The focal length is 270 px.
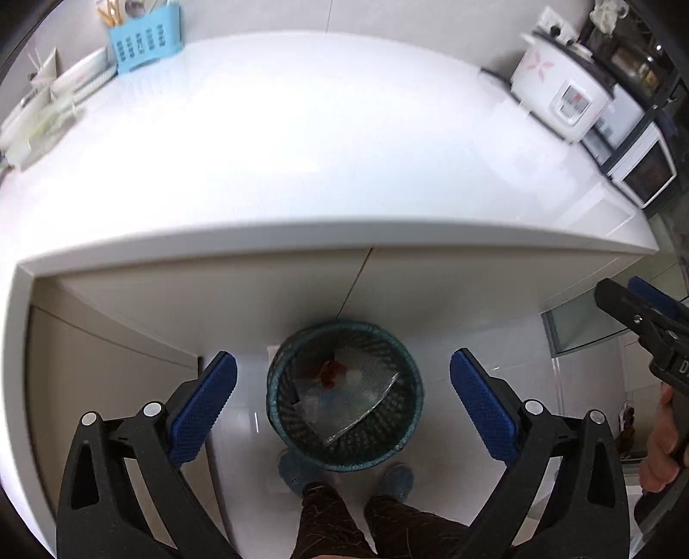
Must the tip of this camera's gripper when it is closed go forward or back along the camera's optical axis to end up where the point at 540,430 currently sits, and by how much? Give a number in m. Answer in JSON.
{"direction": "back", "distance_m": 0.079}

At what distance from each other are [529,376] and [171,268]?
148.6cm

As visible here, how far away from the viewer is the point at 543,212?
23.4 cm

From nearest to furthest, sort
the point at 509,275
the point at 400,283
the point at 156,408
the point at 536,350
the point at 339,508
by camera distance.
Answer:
the point at 156,408
the point at 400,283
the point at 509,275
the point at 339,508
the point at 536,350

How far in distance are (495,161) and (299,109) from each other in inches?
9.00

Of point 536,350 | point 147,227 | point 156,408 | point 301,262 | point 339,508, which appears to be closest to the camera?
point 156,408

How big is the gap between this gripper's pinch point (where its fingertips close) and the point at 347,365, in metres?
0.515

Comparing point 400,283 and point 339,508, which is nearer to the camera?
point 400,283

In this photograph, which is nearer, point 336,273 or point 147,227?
point 147,227

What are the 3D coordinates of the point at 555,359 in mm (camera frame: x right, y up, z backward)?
(1232, -442, -1108)

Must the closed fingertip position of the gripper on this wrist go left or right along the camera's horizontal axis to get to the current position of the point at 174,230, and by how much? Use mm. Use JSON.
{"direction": "left", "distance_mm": 118}

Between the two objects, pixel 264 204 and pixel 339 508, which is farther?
pixel 339 508

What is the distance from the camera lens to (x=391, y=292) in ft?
1.326

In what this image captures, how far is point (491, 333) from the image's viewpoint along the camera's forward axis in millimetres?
1101

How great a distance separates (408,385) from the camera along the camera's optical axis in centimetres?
48.6

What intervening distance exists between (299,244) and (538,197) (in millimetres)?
285

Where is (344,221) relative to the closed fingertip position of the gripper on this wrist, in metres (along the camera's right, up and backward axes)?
(0.002, 0.078, -0.052)

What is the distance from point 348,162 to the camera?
0.204m

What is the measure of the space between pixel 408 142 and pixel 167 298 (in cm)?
34.8

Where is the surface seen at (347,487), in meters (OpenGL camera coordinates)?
(0.021, -0.764, -0.771)

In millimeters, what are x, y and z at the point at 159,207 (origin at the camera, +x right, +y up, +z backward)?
(-141, 59, -163)

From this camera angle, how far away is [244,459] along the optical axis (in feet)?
2.526

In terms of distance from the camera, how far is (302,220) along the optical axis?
176mm

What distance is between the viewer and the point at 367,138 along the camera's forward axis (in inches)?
8.75

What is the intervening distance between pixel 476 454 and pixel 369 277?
3.604 ft

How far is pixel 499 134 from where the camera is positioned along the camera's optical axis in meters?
0.290

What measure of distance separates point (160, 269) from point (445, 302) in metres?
0.494
